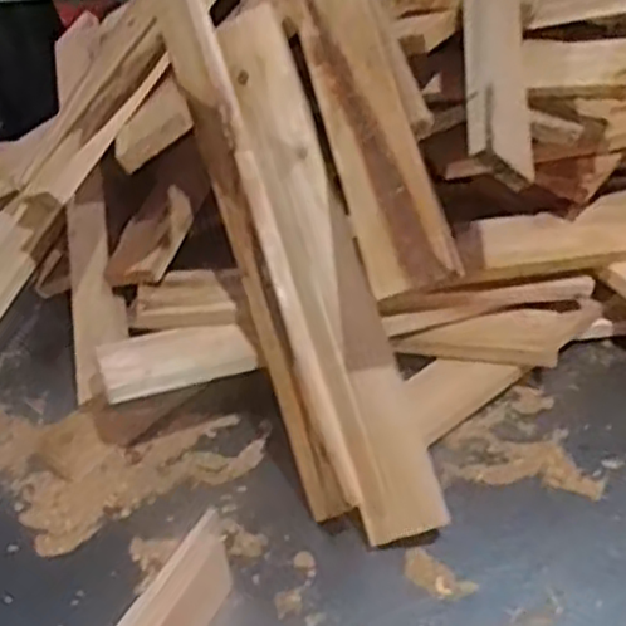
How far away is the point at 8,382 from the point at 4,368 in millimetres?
17

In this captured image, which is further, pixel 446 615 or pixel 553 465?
pixel 553 465

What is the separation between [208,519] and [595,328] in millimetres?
480

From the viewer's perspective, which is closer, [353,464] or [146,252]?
[353,464]

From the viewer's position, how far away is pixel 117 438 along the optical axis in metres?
0.888

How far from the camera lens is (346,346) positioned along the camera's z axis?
0.759 m

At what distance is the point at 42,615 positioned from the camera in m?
0.728

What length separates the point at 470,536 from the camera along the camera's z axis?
758 mm

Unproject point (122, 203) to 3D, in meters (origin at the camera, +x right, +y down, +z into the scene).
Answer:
(-0.210, -0.121, 0.954)

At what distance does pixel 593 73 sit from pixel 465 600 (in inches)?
19.77

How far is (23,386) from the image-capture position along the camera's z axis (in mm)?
1005

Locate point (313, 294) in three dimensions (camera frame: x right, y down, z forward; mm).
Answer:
(0, -16, 761)

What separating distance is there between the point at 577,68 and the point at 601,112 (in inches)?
4.40

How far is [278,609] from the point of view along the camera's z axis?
0.714 meters

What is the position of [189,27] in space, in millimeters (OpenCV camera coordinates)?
(-115, -264, 808)

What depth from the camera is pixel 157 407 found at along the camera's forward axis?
36.14 inches

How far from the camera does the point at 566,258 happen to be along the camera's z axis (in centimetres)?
87.7

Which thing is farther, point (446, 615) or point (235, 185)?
point (235, 185)

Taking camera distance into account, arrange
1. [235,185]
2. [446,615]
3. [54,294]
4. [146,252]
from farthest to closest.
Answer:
[54,294] → [146,252] → [235,185] → [446,615]

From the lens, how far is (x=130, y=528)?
2.631 ft

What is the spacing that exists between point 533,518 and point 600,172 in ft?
1.212

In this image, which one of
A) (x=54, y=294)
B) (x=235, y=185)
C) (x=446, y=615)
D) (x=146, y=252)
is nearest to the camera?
(x=446, y=615)

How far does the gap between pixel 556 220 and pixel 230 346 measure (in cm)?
36.9
